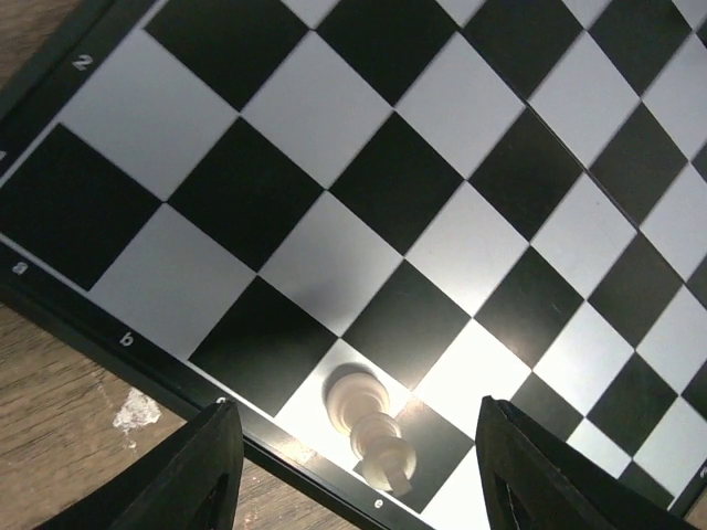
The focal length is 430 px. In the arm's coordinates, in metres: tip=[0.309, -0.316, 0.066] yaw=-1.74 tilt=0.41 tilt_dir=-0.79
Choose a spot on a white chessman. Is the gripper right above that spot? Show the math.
White chessman: at (357, 400)
Going straight down, the gripper lands at: (328, 369)
Gap right in the picture ≈ 0.006 m
Gap up in the picture ≈ -0.006 m
Picture right, in the arm's axes = (cos(yaw), sin(yaw)) = (cos(-1.74), sin(-1.74)) = (-0.168, -0.986)
Picture up, in the arm's axes = (-sin(yaw), cos(yaw)) = (0.986, -0.168)
Move = gap right · picture right + gap up · picture up = 0.006 · (-0.168, -0.986) + (-0.006) · (0.986, -0.168) = (-0.007, -0.005) m
Goal = tip + move = (0.309, -0.316) + (-0.007, -0.005) = (0.302, -0.321) m
Distance to move = √((-0.007)² + (-0.005)²) = 0.009 m
Lined up (within 0.02 m)? 0.009 < 0.02, so yes
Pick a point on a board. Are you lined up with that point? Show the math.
Board: at (263, 198)
Going straight down, the gripper lands at: (328, 369)
Gap right in the picture ≈ -0.018 m
Gap up in the picture ≈ 0.052 m
Picture right, in the arm's axes = (cos(yaw), sin(yaw)) = (cos(-1.74), sin(-1.74)) = (-0.168, -0.986)
Picture up, in the arm's axes = (-sin(yaw), cos(yaw)) = (0.986, -0.168)
Move = gap right · picture right + gap up · picture up = -0.018 · (-0.168, -0.986) + 0.052 · (0.986, -0.168) = (0.054, 0.009) m
Goal = tip + move = (0.309, -0.316) + (0.054, 0.009) = (0.363, -0.307) m
Distance to move = √(0.054² + 0.009²) = 0.055 m
Lined up (within 0.02 m)? 0.055 ≥ 0.02, so no
